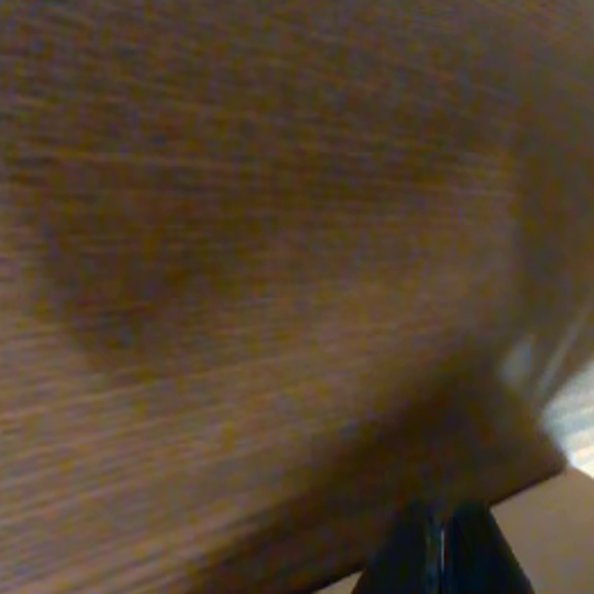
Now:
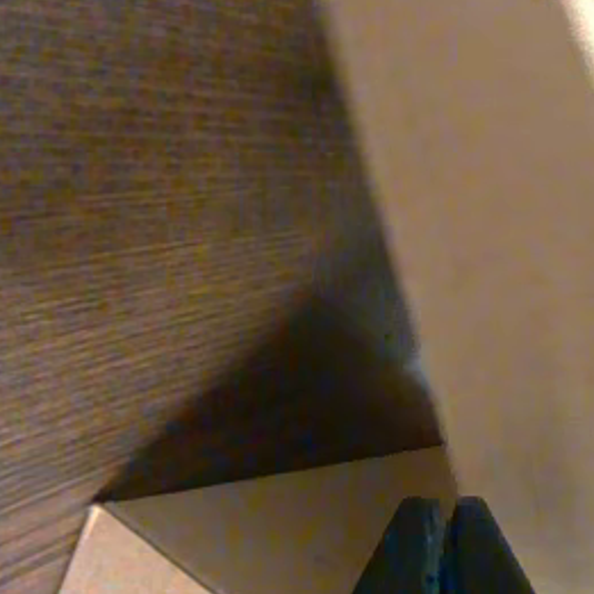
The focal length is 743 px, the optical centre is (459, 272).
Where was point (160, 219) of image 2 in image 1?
[345, 257]
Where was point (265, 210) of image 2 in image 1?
[429, 255]
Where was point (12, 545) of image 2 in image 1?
[183, 549]
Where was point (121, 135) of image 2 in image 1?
[327, 179]
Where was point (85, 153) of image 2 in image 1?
[296, 194]
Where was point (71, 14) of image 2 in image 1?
[305, 70]
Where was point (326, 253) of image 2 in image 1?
[474, 299]
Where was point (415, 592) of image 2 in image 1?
on the gripper
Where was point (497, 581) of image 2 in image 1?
on the gripper
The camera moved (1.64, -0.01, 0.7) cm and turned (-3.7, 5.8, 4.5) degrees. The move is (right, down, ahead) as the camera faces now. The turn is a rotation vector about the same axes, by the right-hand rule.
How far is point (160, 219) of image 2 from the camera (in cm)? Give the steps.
In image 1: (345, 257)
Lens distortion: small
With the camera's turn undone = (345, 257) rotated by (3.7, -5.8, -4.5) degrees = (263, 220)
Disparity in x = 263 − 160 = 103 px
Pixels from centre = 263 − 459 = -196 px
Depth = (focal length × move right − pixels from centre × move ahead) / disparity = (743 × 1.64 − (-196) × 0.7) / 103 = (1218.52 − (-137.2)) / 103 = 1355.72 / 103 = 13.2 cm
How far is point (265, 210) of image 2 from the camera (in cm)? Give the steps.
In image 1: (429, 255)
Lens distortion: small
With the camera's turn undone = (429, 255) rotated by (3.7, -5.8, -4.5) degrees = (350, 212)
Disparity in x = 350 − 265 = 85 px
Pixels from centre = 350 − 459 = -109 px
Depth = (focal length × move right − pixels from centre × move ahead) / disparity = (743 × 1.64 − (-109) × 0.7) / 85 = (1218.52 − (-76.3)) / 85 = 1294.82 / 85 = 15.2 cm
